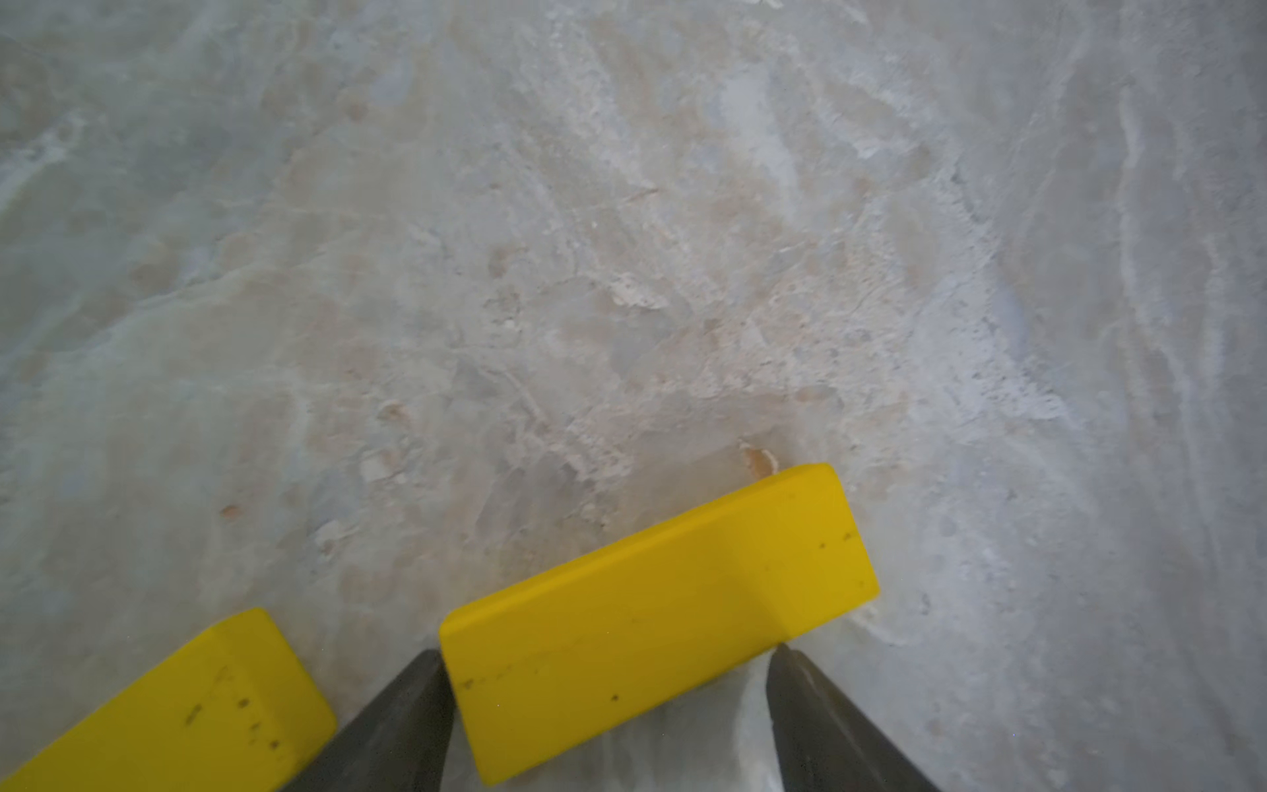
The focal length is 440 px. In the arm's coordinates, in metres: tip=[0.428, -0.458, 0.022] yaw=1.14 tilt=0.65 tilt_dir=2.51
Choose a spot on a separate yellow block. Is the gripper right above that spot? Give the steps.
Separate yellow block: at (657, 617)
Where the gripper would land: (616, 666)
Error right in the image ≈ 0.007 m
Error up in the image ≈ 0.011 m
Image right, in the arm's axes = (cos(yaw), sin(yaw)) = (cos(1.14), sin(1.14)) = (0.418, 0.909)
Image up, in the arm's axes = (-sin(yaw), cos(yaw)) = (-0.909, 0.418)
Move = error right * image right + error up * image up = 0.007 * (0.418, 0.909) + 0.011 * (-0.909, 0.418) = (-0.007, 0.011) m
New position = tip + move = (0.428, -0.458) + (-0.007, 0.011) = (0.421, -0.447) m
Length of the move = sqrt((-0.007)^2 + 0.011^2) = 0.013 m
Lined up (within 0.02 m)? 0.013 < 0.02, so yes
